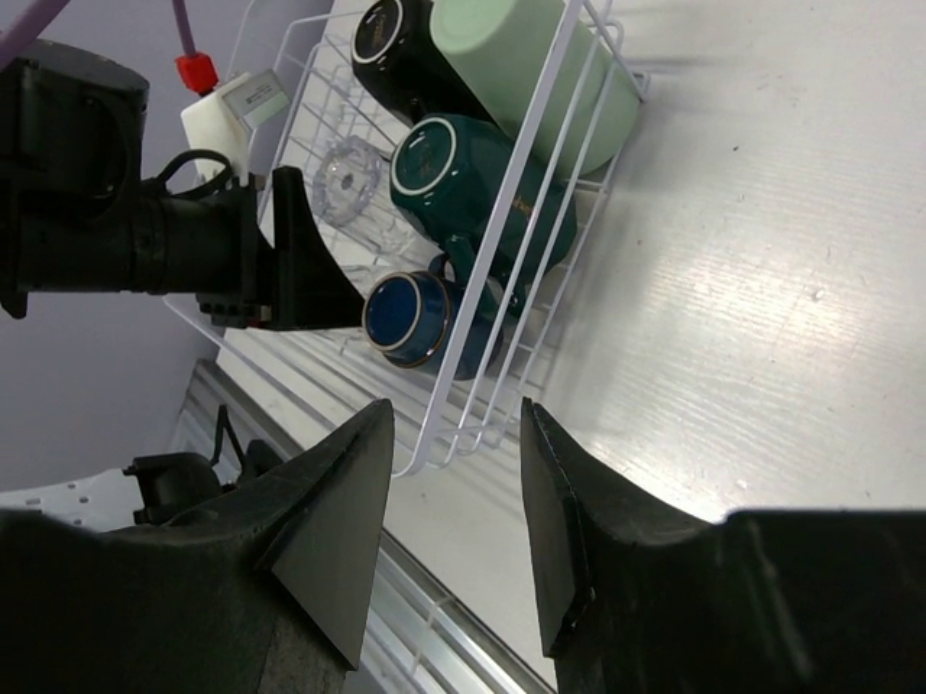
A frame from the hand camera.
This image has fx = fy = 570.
Operator: distance from camera to the rack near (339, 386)? Round it. Use a full sentence.
Robot: The rack has a depth from the camera of 55cm.
Operator: Looking down the gripper's axis, how far ahead of the tips is the green mug near (452, 159)? Round it. Use a full sentence.
Robot: The along-axis distance from the fingertips to the green mug near (452, 159) works out to 19cm.
Operator: Horizontally speaking, is the black mug near (397, 61) right of the tool tip?
Robot: No
